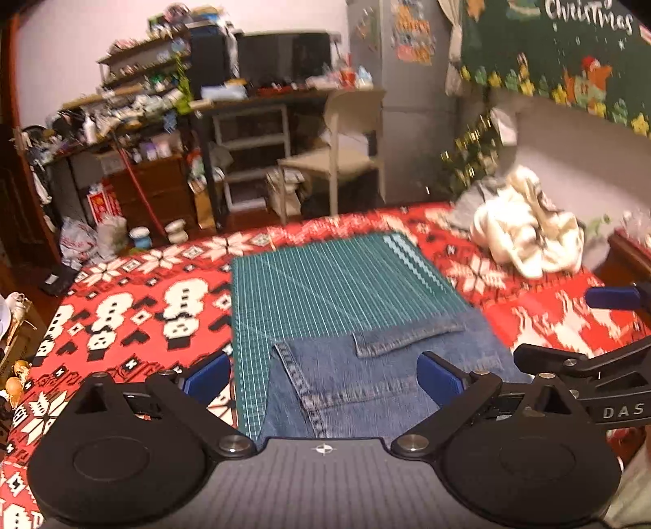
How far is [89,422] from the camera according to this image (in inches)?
2.05

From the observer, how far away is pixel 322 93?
1.439 meters

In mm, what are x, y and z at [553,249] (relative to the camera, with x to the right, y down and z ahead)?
(401, -61, 421)

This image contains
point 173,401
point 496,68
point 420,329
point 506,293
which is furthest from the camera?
point 496,68

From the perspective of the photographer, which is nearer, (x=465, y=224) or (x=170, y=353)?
(x=170, y=353)

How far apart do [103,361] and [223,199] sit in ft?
5.368

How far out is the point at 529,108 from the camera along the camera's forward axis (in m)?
1.023

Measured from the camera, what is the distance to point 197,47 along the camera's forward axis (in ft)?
3.647

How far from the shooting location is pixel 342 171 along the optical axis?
111.6cm

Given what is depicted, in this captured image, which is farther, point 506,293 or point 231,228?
point 231,228

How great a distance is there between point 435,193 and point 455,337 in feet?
5.426

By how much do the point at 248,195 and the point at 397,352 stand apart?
184.2cm

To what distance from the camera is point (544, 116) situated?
0.963m

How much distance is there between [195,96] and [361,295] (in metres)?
1.526

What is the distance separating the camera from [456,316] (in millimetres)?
315

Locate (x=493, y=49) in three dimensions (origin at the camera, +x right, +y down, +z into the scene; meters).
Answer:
(0.775, -1.083, 0.910)

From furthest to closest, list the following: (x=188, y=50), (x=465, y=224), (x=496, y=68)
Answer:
1. (x=188, y=50)
2. (x=496, y=68)
3. (x=465, y=224)

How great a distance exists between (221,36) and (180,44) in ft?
1.233

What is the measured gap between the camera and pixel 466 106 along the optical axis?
4.589ft

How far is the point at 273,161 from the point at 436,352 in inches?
72.01

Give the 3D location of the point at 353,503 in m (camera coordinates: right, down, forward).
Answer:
(0.005, 0.038, 0.043)

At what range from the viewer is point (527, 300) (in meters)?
0.369
